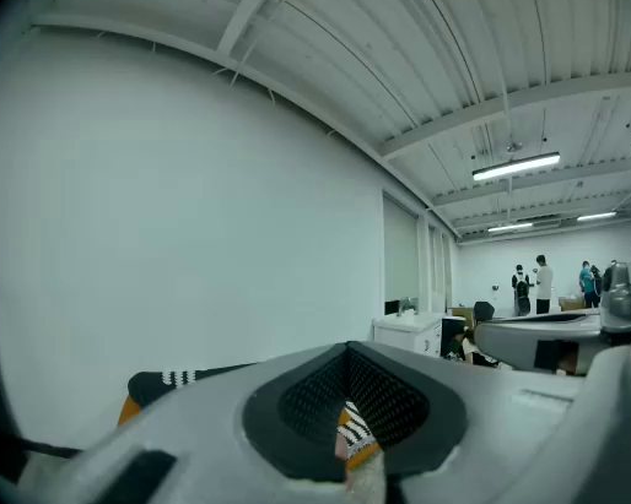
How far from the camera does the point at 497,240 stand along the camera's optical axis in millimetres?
3735

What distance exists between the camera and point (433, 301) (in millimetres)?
3179

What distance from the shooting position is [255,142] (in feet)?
4.152

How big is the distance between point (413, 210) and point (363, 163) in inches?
59.74

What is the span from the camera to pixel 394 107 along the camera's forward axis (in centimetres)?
145.7

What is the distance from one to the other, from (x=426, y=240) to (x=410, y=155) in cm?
168.3

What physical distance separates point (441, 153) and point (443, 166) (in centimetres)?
31.0

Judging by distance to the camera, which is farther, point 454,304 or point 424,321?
point 454,304

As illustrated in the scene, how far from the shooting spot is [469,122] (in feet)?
3.861

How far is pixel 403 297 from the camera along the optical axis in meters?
2.539

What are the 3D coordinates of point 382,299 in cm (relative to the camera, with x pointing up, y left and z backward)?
(-54.6, -74.9, -197.0)

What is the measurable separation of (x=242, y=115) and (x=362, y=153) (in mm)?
1447

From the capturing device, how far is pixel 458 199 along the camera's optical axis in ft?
8.833

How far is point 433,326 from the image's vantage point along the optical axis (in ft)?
5.829

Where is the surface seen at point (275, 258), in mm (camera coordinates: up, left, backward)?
(-42, 274, -1274)

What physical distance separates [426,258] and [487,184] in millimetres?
1729

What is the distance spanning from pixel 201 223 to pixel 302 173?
34.64 inches

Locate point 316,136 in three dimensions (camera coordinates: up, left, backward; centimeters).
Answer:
(111.5, 1.6, -164.0)

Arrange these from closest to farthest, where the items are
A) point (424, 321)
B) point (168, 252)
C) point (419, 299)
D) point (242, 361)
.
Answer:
1. point (168, 252)
2. point (242, 361)
3. point (424, 321)
4. point (419, 299)

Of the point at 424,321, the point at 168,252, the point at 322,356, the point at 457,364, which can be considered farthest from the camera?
the point at 424,321

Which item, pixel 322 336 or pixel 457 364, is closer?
pixel 457 364

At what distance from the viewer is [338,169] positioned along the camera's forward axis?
1773 mm

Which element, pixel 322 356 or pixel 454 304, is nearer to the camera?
pixel 322 356
